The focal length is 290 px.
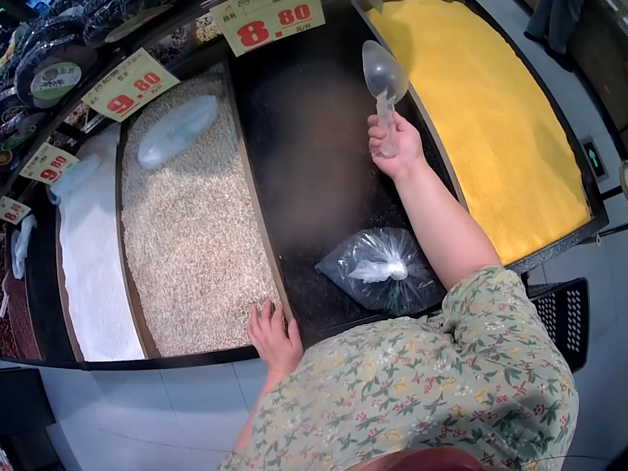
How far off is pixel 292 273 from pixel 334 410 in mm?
326

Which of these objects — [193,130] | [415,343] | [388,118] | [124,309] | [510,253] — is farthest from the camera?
[124,309]

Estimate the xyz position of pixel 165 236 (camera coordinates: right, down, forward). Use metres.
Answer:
(-0.348, 0.004, 0.606)

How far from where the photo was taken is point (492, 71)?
437 millimetres

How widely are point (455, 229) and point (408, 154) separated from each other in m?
0.133

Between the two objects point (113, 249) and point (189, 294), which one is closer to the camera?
point (189, 294)

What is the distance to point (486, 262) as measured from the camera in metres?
0.356

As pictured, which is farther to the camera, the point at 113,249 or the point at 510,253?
the point at 113,249

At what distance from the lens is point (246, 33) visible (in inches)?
18.42

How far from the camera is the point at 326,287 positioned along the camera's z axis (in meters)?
0.527

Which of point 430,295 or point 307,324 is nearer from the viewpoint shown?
point 430,295

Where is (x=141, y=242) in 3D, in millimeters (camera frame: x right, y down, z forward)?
(-427, 21, 611)

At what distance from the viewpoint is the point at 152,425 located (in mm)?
1738

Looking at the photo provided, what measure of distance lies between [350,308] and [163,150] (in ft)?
1.765

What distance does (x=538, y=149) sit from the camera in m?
0.414

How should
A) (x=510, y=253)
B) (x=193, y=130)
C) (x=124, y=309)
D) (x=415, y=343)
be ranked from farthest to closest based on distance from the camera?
1. (x=124, y=309)
2. (x=193, y=130)
3. (x=510, y=253)
4. (x=415, y=343)

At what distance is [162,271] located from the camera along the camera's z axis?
601mm

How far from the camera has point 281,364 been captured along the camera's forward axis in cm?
49.5

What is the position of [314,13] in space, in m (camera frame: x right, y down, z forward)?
(0.002, -0.462, 0.462)

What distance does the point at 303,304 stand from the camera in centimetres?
54.3

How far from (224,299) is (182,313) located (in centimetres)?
11.8

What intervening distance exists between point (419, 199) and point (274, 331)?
34.0 centimetres

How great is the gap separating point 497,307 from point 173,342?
69.3 cm
